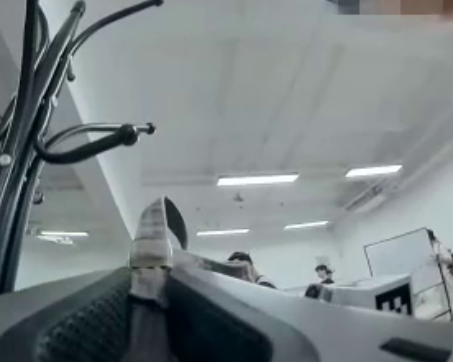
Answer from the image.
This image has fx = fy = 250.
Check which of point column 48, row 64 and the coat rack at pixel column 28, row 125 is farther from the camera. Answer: Point column 48, row 64.
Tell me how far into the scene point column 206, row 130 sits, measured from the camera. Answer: Roughly 3.80 meters.
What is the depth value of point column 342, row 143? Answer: Roughly 4.95 meters.
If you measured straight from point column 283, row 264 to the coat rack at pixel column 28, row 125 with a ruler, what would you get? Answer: Roughly 7.46 meters.
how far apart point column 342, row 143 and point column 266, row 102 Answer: Roughly 2.22 meters.
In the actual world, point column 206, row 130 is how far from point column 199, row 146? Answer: Roughly 0.40 meters.
